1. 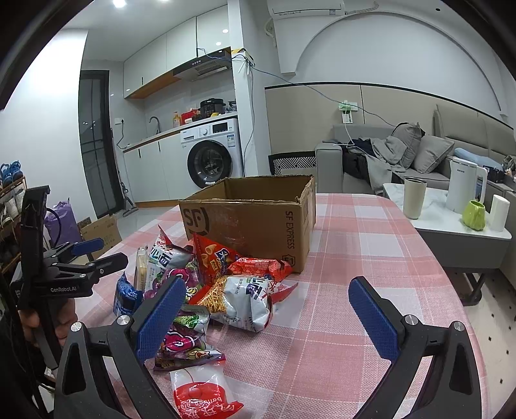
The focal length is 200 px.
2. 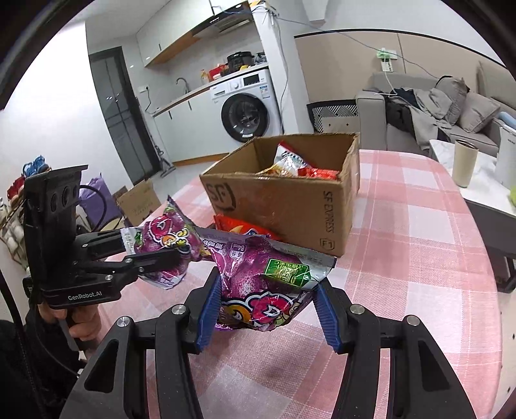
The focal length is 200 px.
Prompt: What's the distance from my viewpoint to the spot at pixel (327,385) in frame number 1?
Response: Around 5.2 inches.

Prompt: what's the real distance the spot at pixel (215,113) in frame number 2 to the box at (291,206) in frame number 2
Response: Around 93.0 inches.

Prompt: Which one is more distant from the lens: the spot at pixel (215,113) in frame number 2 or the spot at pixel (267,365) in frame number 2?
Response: The spot at pixel (215,113) in frame number 2.

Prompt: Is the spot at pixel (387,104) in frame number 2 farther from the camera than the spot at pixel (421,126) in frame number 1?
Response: Nope.

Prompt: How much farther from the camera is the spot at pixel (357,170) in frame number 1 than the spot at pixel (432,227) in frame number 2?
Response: 52.5 inches.

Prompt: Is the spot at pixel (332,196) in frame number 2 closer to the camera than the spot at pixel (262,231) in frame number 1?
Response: Yep.

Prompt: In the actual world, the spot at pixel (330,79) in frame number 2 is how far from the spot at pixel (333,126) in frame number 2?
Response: Around 27.2 inches.

